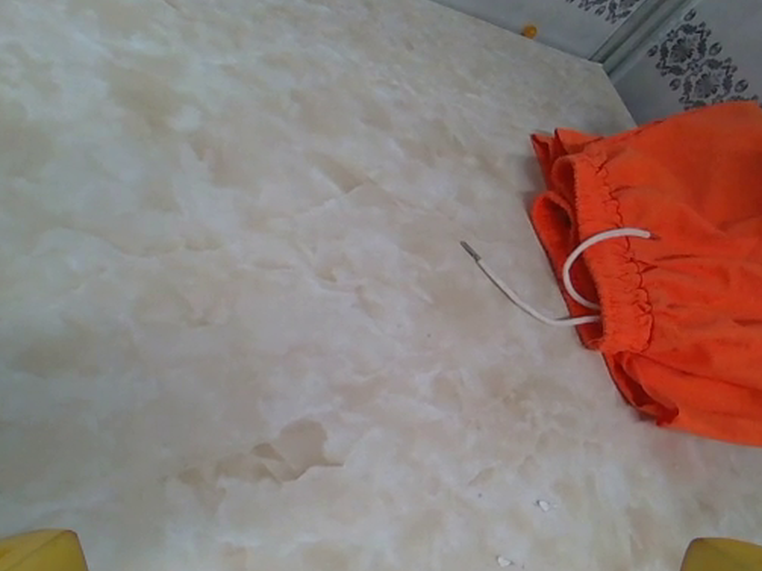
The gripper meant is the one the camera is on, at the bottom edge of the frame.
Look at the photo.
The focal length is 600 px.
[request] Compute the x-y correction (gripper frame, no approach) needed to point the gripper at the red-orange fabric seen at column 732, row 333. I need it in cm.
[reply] 26.1 cm to the right, 11.3 cm down
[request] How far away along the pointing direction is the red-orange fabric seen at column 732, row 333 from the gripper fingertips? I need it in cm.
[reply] 33.4 cm
